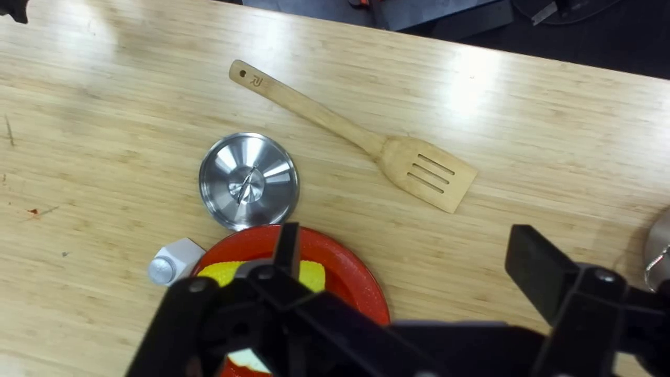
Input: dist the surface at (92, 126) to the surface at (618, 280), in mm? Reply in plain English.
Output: Straight-line distance, the surface at (92, 126) to the surface at (618, 280): 533 millimetres.
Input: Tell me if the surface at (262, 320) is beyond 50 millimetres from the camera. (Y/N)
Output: Y
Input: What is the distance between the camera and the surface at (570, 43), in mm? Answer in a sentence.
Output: Along the camera's viewing axis, the surface at (570, 43) is 1184 millimetres out.
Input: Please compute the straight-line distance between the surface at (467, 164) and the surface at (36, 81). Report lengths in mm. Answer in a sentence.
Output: A straight line from the surface at (467, 164) to the surface at (36, 81) would be 524 millimetres long.
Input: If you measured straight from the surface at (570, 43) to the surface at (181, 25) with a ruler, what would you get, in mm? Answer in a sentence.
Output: Measured in 3D, the distance from the surface at (570, 43) to the surface at (181, 25) is 1197 millimetres.
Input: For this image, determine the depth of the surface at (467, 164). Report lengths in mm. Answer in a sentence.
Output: Seen from the camera, the surface at (467, 164) lies at a depth of 425 millimetres.
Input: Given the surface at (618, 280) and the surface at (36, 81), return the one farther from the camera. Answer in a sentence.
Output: In terms of distance to the camera, between the surface at (618, 280) and the surface at (36, 81) the larger belongs to the surface at (36, 81).
